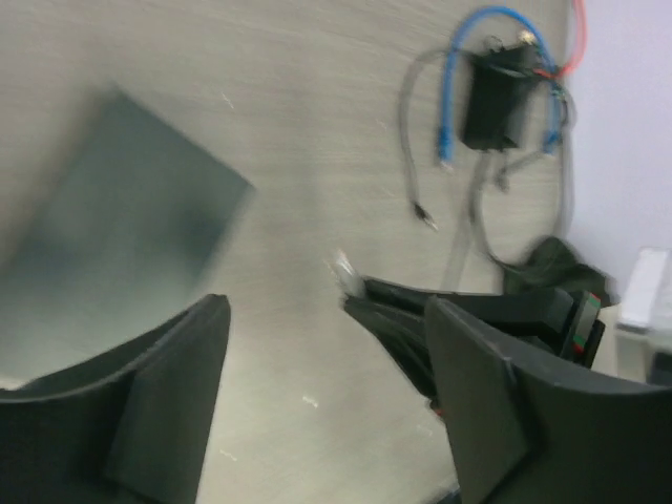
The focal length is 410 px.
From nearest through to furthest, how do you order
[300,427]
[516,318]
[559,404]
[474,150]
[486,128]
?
[559,404]
[516,318]
[300,427]
[486,128]
[474,150]

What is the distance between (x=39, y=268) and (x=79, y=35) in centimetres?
13.2

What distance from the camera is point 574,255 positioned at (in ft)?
2.069

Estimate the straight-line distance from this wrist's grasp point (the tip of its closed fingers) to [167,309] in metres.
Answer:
0.143

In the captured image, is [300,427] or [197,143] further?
[300,427]

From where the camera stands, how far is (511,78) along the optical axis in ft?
1.412

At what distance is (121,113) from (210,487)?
10.48 inches

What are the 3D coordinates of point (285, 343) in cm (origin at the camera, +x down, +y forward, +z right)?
(7.4, 33.9, -4.3)

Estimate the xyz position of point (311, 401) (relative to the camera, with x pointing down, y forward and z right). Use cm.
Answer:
(13.0, 36.3, -2.3)

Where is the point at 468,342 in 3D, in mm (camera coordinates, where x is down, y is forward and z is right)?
(22, 104, 33)

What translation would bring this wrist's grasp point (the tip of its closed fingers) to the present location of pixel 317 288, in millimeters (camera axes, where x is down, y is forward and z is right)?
(11, 207, -13)

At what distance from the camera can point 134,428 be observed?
0.255 feet

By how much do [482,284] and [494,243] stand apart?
0.057 m

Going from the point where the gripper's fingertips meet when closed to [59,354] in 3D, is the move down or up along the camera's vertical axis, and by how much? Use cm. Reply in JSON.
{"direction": "down", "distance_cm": 3.5}

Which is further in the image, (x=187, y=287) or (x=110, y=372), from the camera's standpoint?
(x=187, y=287)

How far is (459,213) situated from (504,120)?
11.2 centimetres

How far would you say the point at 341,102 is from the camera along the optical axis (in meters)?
0.354

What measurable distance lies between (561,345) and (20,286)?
0.849 feet

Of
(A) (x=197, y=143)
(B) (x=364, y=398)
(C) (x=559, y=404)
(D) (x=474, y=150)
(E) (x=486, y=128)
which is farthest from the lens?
(D) (x=474, y=150)

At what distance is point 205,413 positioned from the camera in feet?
0.395

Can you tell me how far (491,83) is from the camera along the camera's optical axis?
0.447 meters

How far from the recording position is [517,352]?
0.297 ft

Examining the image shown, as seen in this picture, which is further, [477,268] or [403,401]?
[477,268]

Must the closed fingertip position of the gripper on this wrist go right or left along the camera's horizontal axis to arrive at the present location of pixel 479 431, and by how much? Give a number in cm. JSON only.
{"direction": "right", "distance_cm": 3.7}

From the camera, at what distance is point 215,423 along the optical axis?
0.305 metres

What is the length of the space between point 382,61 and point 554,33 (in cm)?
38.4

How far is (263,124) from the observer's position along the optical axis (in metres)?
0.308
